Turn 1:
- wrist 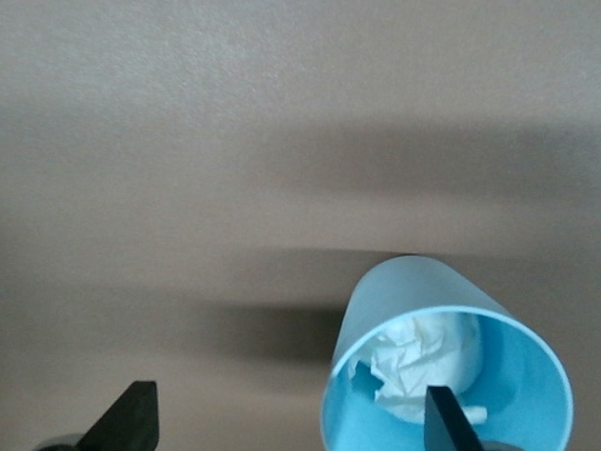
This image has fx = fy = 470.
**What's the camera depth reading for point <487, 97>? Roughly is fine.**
19 cm

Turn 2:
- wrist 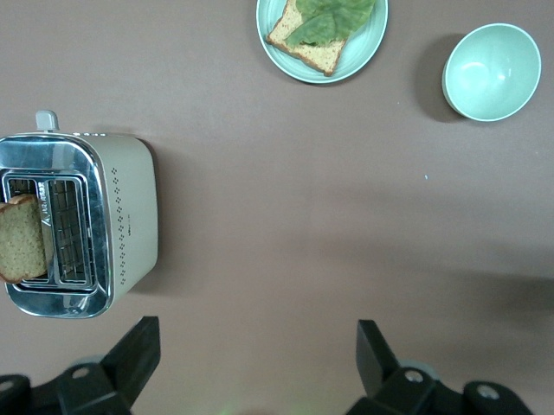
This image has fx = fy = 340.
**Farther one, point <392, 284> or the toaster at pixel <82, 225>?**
point <392, 284>

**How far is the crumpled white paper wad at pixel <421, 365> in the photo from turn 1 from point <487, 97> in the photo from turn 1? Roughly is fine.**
11 cm

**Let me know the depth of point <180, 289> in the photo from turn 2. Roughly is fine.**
64 cm

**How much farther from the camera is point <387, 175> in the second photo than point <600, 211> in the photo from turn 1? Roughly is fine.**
37 cm

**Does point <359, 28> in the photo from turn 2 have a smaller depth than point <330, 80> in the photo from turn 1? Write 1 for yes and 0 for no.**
0

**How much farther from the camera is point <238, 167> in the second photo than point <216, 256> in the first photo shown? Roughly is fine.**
36 cm

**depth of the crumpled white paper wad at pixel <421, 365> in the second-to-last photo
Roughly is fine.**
18 cm

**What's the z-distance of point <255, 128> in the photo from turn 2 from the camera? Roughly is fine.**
57 cm

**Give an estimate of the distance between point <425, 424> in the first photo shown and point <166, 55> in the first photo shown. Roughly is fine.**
17 cm

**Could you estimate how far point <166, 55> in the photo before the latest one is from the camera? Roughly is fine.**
20 cm

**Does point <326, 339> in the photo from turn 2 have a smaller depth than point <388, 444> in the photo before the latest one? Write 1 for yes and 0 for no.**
0

